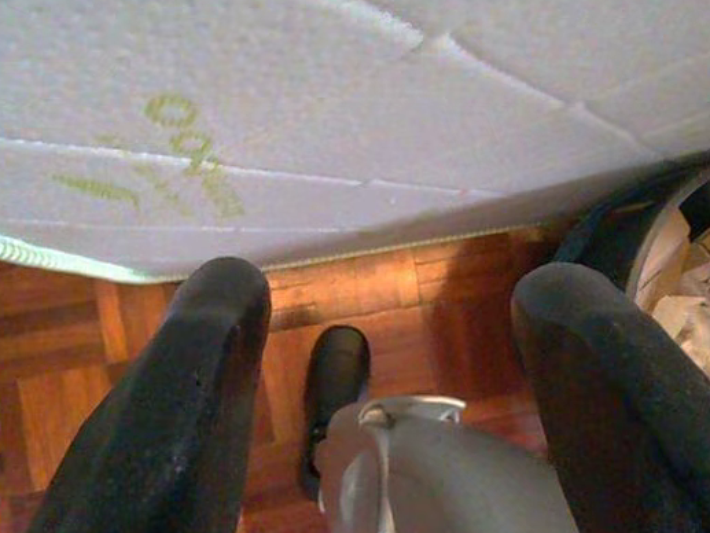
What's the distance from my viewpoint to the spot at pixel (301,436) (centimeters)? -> 65.2cm
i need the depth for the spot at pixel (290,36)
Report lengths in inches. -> 5.6in
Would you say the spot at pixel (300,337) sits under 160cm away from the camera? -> yep
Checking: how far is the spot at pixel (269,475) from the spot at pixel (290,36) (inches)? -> 23.4in
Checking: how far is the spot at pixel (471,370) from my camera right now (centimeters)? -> 67.5cm
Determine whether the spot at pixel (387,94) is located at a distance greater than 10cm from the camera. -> yep
